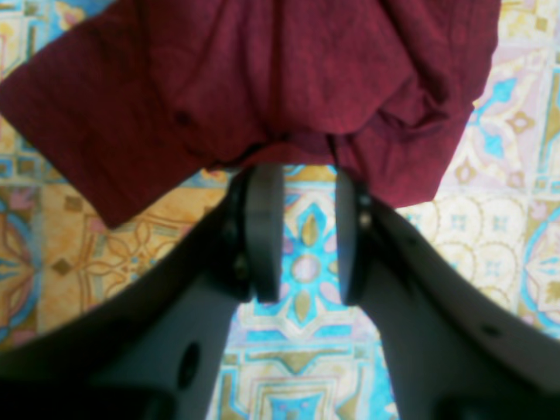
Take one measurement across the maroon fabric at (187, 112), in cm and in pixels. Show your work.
Actual size: about 23.7 cm
Opposite edges: (0, 112), (470, 112)
Size in the image = 470 - 0 = 470 px
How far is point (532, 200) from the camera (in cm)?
19.7
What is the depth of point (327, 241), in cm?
18.2
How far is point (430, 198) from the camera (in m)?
0.185
